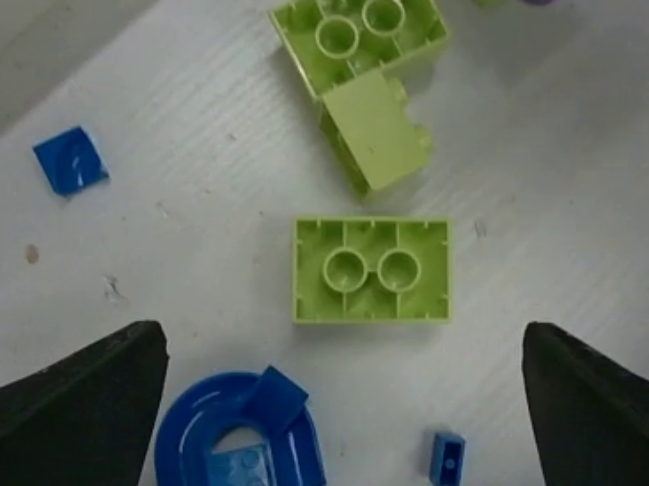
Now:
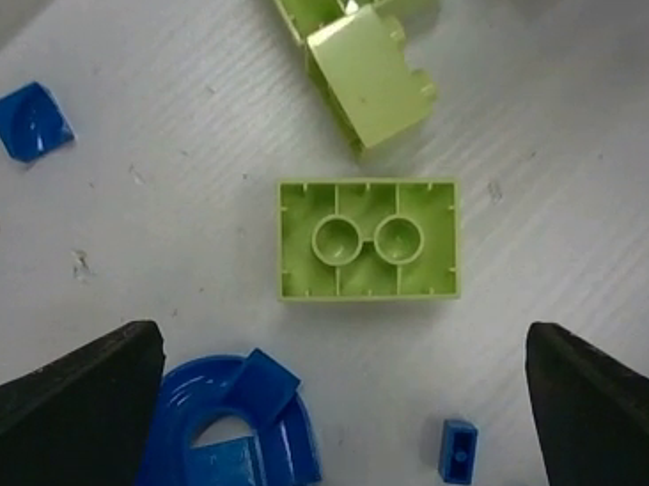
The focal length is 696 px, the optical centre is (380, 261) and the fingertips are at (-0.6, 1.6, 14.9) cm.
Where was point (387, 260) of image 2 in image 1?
[388, 288]
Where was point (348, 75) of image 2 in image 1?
[358, 127]
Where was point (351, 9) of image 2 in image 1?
[359, 71]
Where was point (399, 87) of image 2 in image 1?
[402, 139]
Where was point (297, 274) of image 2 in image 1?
[307, 299]
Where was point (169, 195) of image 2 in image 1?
[193, 229]
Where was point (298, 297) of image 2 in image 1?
[309, 319]
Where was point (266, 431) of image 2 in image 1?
[277, 441]
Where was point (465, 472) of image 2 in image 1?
[454, 479]
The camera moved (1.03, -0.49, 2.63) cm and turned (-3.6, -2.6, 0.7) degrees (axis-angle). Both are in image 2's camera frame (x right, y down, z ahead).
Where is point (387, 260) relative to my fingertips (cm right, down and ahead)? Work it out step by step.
Same point in image 1: (388, 288)
Lens distortion: small
With the camera's turn undone = (388, 288) rotated by (3.6, 2.6, -0.7) degrees = (420, 244)
Parallax in x = 420 - 387 = 33 px
Pixels from centre = 420 - 380 = 40 px
Depth = (focal length × move right - pixels from centre × move ahead) / parallax = (696 × 1.03 - 40 × 2.63) / 33 = (716.88 - 105.2) / 33 = 611.68 / 33 = 18.5 cm
Right of the camera = (x - centre x) × depth / focal length = (387 - 380) × 18.5 / 696 = 0.2 cm
Down from the camera = (y - centre y) × depth / focal length = (260 - 261) × 18.5 / 696 = 0.0 cm
From the fingertips = (right, down, depth) - fingertips = (0.2, 0.0, 18.5) - (-0.6, 1.6, 14.9) = (0.8, -1.6, 3.6) cm
Between the fingers? no
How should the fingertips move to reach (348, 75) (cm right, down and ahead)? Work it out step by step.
Same point in image 1: (358, 127)
Lens distortion: small
With the camera's turn undone = (358, 127) rotated by (3.6, 2.6, -0.7) degrees = (388, 81)
Parallax in x = 388 - 348 = 40 px
Pixels from centre = 388 - 380 = 8 px
Depth = (focal length × move right - pixels from centre × move ahead) / parallax = (696 × 1.03 - 8 × 2.63) / 40 = (716.88 - 21.04) / 40 = 695.84 / 40 = 17.4 cm
Right of the camera = (x - centre x) × depth / focal length = (348 - 380) × 17.4 / 696 = -0.8 cm
Down from the camera = (y - centre y) × depth / focal length = (75 - 261) × 17.4 / 696 = -4.6 cm
From the fingertips = (right, down, depth) - fingertips = (-0.8, -4.6, 17.4) - (-0.6, 1.6, 14.9) = (-0.2, -6.2, 2.5) cm
Between the fingers? no
